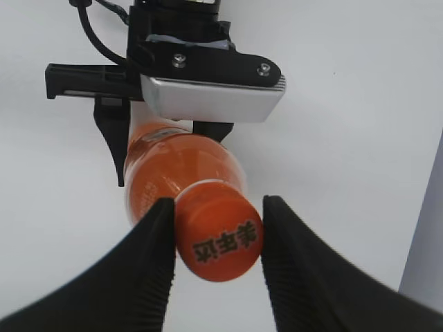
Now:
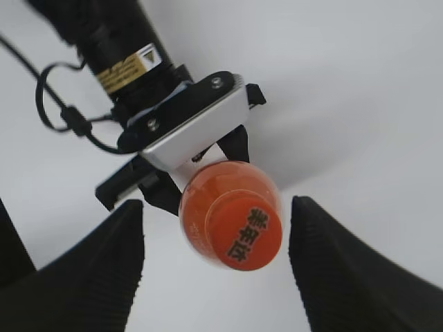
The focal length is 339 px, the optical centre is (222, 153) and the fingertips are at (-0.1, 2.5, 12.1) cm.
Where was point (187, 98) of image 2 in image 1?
[229, 62]
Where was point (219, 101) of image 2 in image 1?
[253, 88]
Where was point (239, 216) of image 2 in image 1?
[231, 219]
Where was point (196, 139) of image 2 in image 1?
[205, 106]
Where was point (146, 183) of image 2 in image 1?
[106, 101]
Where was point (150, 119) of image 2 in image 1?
[180, 53]
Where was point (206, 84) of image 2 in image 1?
[251, 62]
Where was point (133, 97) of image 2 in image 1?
[162, 13]
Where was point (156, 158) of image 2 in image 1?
[157, 94]
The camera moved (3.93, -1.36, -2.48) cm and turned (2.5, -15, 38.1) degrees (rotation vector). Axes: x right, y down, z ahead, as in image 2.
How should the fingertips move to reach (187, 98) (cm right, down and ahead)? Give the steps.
Same point in image 1: (229, 62)
Lens distortion: small
Corrected for the turn = (229, 62) rotated by (-2.5, 15, -38.1) degrees = (259, 62)
Parallax in x = 259 - 187 = 72 px
Pixels from centre = 259 - 222 = 37 px
Depth = (focal length · move right - pixels from centre · move ahead) / parallax = (339 · 3.93 - 37 · (-2.48)) / 72 = (1332.27 - (-91.76)) / 72 = 1424.03 / 72 = 19.8 cm
Right of the camera = (x - centre x) · depth / focal length = (187 - 222) · 19.8 / 339 = -2.0 cm
Down from the camera = (y - centre y) · depth / focal length = (98 - 153) · 19.8 / 339 = -3.2 cm
Offset = (right, down, depth) - fingertips = (-2.0, -3.2, 19.8) - (-0.1, 2.5, 12.1) = (-1.9, -5.7, 7.7) cm
Would the fingertips close on that exact spot? no
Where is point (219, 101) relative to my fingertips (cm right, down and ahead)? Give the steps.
Same point in image 1: (253, 88)
Lens distortion: small
Corrected for the turn = (253, 88) rotated by (-2.5, 15, -38.1) degrees = (294, 65)
Parallax in x = 294 - 219 = 75 px
Pixels from centre = 294 - 222 = 72 px
Depth = (focal length · move right - pixels from centre · move ahead) / parallax = (339 · 3.93 - 72 · (-2.48)) / 75 = (1332.27 - (-178.56)) / 75 = 1510.83 / 75 = 20.1 cm
Right of the camera = (x - centre x) · depth / focal length = (219 - 222) · 20.1 / 339 = -0.2 cm
Down from the camera = (y - centre y) · depth / focal length = (101 - 153) · 20.1 / 339 = -3.1 cm
Offset = (right, down, depth) - fingertips = (-0.2, -3.1, 20.1) - (-0.1, 2.5, 12.1) = (-0.1, -5.6, 8.0) cm
Would the fingertips close on that exact spot? no
